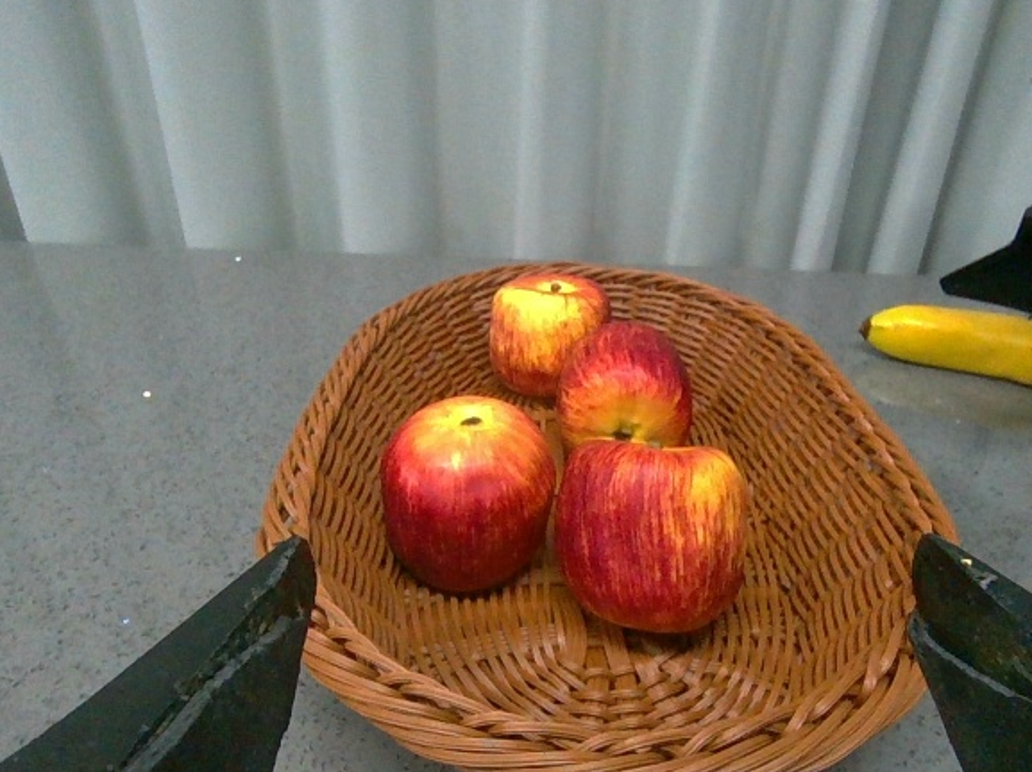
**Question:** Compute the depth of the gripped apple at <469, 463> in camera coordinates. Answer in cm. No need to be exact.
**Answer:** 26 cm or so.

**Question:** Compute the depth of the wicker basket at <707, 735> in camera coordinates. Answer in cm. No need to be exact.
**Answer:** 16 cm or so.

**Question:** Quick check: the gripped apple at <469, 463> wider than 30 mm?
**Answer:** Yep.

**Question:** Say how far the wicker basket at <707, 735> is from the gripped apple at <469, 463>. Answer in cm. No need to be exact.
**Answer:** It comes to 13 cm.

